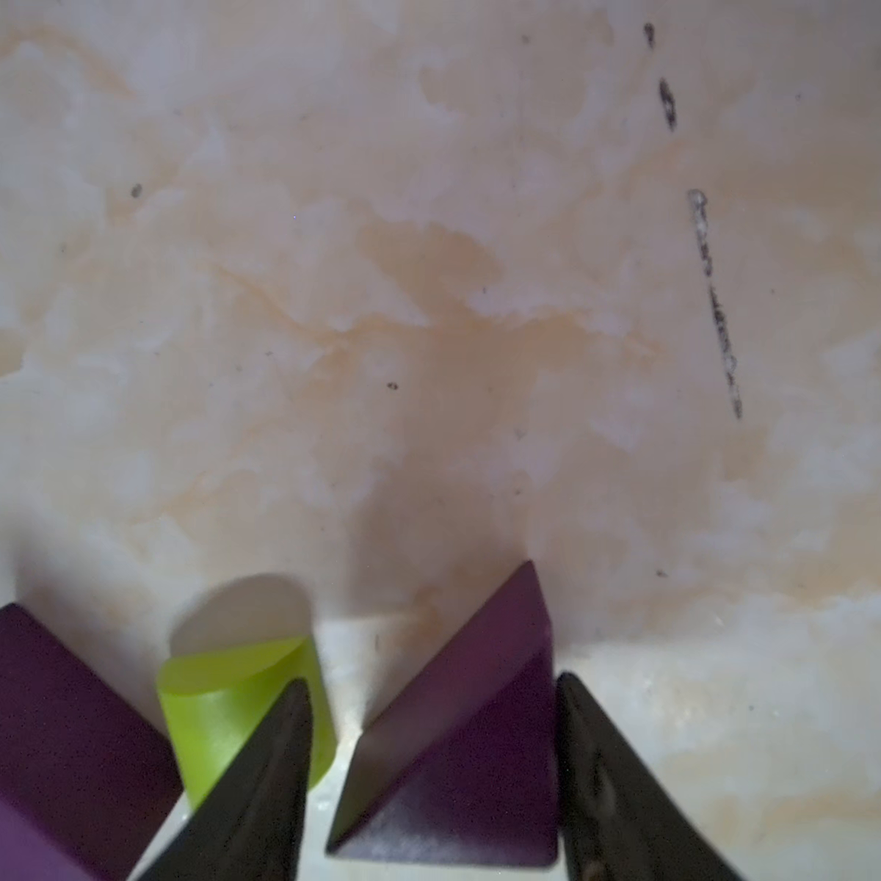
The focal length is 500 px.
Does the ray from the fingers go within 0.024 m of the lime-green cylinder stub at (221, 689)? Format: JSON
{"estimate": false}
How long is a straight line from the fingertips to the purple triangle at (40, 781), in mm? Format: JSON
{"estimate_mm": 73}
